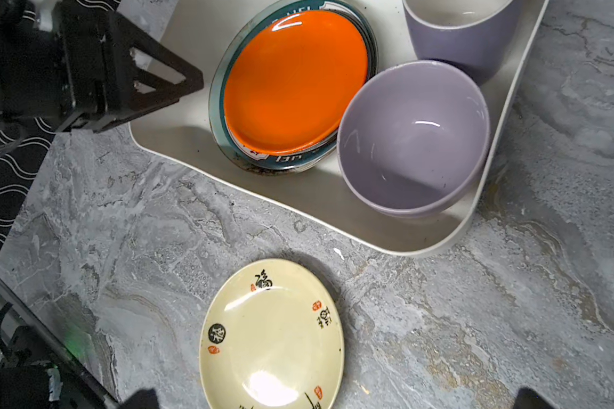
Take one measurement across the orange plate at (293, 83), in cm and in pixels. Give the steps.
True span ≈ 16.1 cm
Edges: (253, 149), (335, 12)
Apparent span = √((335 − 253)² + (149 − 12)²) = 160 px
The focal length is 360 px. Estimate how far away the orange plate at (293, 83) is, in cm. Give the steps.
Distance = focal length × true span ÷ apparent span = 360 × 16.1 ÷ 160 = 36.2 cm
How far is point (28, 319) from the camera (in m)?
0.480
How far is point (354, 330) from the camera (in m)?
0.318
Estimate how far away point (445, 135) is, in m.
0.301
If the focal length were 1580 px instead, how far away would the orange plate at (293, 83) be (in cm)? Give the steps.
Distance = focal length × true span ÷ apparent span = 1580 × 16.1 ÷ 160 = 159.0 cm
